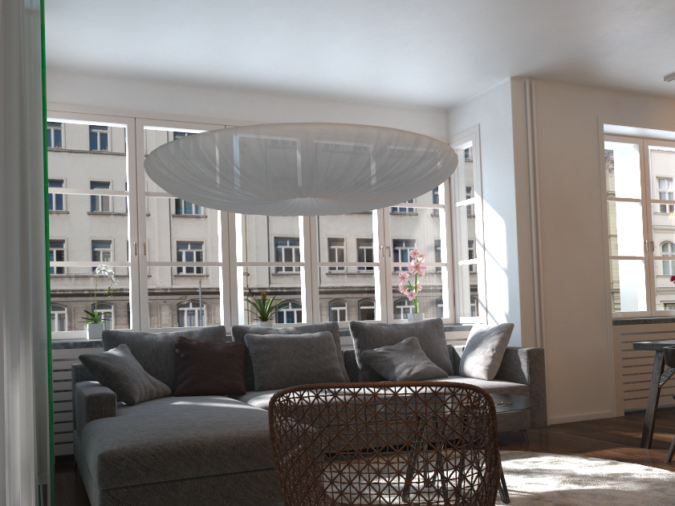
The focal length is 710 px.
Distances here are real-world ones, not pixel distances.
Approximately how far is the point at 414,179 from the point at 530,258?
9.18 ft

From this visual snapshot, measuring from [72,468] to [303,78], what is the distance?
3.29m

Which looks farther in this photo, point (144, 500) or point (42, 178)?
point (144, 500)

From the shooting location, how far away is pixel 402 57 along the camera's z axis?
5.24 meters

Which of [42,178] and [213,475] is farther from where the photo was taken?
[213,475]

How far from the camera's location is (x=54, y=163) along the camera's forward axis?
59.2 meters

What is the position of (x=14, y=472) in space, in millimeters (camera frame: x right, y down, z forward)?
(-1123, 766, 2466)

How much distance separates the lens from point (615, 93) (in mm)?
6148

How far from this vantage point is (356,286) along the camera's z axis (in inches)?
2179

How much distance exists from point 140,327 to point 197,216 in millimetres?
54895

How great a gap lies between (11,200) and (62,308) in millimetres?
59610

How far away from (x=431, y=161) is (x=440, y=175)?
0.21 m

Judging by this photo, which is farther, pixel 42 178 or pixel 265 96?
pixel 265 96

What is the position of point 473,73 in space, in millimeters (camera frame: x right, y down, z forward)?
(1070, -1404, 5620)

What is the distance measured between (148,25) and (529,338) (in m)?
3.56

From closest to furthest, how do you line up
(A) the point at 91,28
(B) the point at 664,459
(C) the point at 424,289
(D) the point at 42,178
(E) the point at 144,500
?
(D) the point at 42,178 → (E) the point at 144,500 → (B) the point at 664,459 → (A) the point at 91,28 → (C) the point at 424,289

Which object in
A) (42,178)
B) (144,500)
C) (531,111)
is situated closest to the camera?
(42,178)

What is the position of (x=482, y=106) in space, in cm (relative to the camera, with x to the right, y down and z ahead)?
(123, -124, 607)

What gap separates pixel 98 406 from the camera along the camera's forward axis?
3.69 meters

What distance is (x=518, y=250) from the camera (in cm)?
559

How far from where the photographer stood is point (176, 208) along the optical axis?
2333 inches

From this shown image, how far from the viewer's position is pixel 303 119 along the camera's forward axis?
6.02 m

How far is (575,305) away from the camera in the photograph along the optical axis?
18.9 ft
